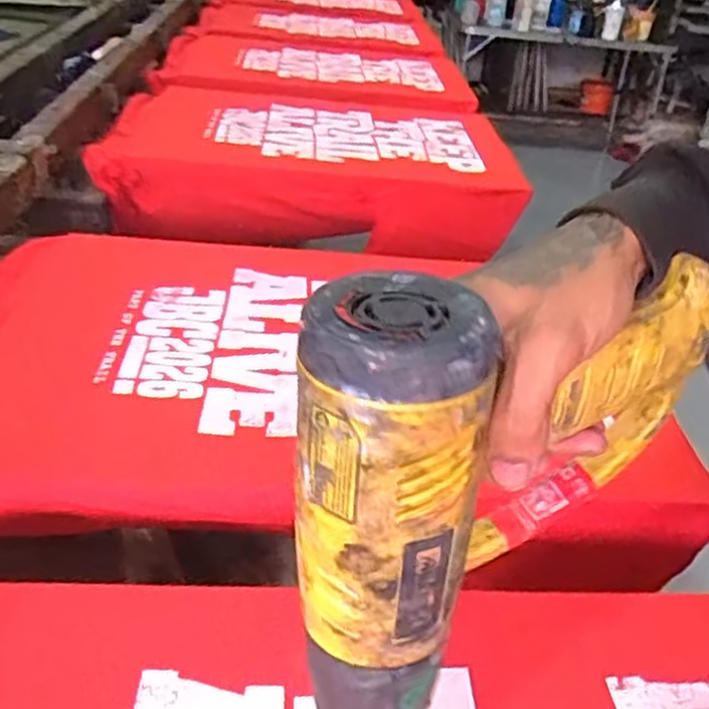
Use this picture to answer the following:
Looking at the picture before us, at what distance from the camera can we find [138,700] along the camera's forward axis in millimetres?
402

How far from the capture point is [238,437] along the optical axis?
0.591 metres

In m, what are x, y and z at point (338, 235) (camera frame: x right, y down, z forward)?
(-0.023, -0.181, 1.142)

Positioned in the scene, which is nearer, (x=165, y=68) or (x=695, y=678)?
(x=695, y=678)

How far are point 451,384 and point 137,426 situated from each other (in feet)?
1.305

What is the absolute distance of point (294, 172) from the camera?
109.8cm

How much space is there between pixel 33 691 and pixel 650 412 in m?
0.346

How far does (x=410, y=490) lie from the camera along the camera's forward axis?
26.3 centimetres

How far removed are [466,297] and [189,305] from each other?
0.511m

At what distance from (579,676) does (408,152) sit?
2.991 ft

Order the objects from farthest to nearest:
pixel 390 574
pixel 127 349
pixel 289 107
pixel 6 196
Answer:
pixel 289 107, pixel 6 196, pixel 127 349, pixel 390 574

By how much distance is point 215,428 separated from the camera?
0.594 m

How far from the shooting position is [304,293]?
0.793 metres

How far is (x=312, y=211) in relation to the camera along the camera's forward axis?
1120mm

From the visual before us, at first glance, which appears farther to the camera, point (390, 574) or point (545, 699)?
point (545, 699)

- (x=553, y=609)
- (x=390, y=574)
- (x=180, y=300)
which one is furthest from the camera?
(x=180, y=300)

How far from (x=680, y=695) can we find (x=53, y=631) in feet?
1.184

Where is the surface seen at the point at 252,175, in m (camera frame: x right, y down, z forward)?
(-0.145, -0.257, 1.083)

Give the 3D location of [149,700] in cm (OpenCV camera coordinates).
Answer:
(-10.8, 18.3, 40.3)

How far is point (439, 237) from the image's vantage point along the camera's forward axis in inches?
45.25

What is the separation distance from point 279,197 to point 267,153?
74 millimetres

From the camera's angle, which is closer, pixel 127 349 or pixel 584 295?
pixel 584 295

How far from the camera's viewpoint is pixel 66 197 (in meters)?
1.014
